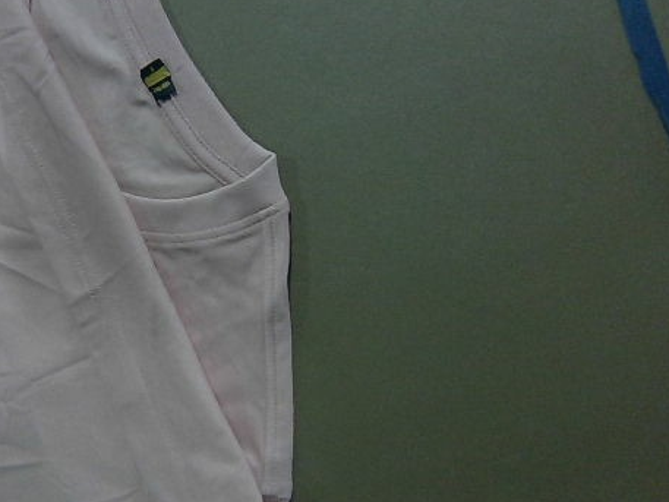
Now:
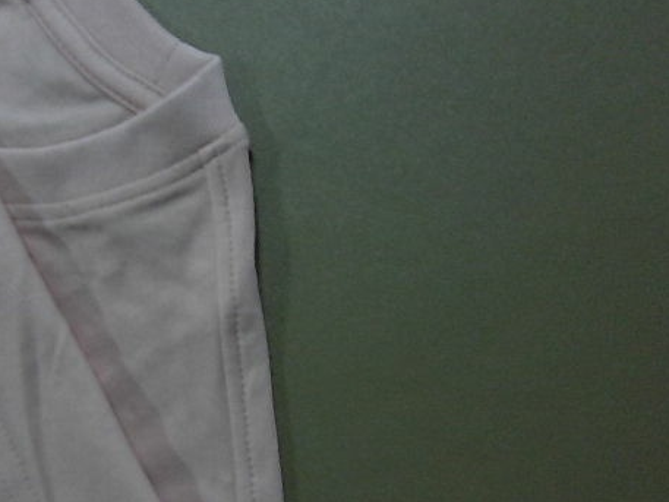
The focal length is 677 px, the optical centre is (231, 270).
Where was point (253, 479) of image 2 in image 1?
[277, 406]
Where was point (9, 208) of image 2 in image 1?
[143, 234]
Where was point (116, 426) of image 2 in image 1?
[200, 368]
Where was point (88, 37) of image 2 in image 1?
[195, 133]
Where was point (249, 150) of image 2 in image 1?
[289, 213]
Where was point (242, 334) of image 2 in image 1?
[277, 323]
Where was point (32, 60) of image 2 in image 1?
[161, 145]
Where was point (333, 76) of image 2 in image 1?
[342, 172]
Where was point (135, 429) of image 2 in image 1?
[211, 371]
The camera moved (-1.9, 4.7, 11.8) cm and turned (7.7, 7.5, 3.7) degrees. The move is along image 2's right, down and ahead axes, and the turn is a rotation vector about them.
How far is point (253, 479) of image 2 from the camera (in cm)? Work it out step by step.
Same point in image 1: (277, 406)
Lens distortion: small
Without the rotation = (277, 406) rotated by (-7.7, -7.5, -3.7) degrees = (200, 503)
Parallax in x = 200 - 253 = -53 px
Pixels from centre = 200 - 231 = -31 px
Depth = (focal length · move right - pixels from centre · move ahead) / parallax = (677 · (-1.9) - (-31) · 11.8) / (-53) = (-1286.3 - (-365.8)) / (-53) = -920.5 / (-53) = 17.4 cm
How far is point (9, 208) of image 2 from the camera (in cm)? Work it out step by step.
Same point in image 1: (143, 234)
Lens distortion: small
Without the rotation = (143, 234) rotated by (-7.7, -7.5, -3.7) degrees = (51, 334)
Parallax in y = 334 - 208 = 126 px
Pixels from centre = 334 - 270 = 64 px
Depth = (focal length · move down - pixels from centre · move ahead) / parallax = (677 · 4.7 - 64 · 11.8) / 126 = (3181.9 - 755.2) / 126 = 2426.7 / 126 = 19.3 cm
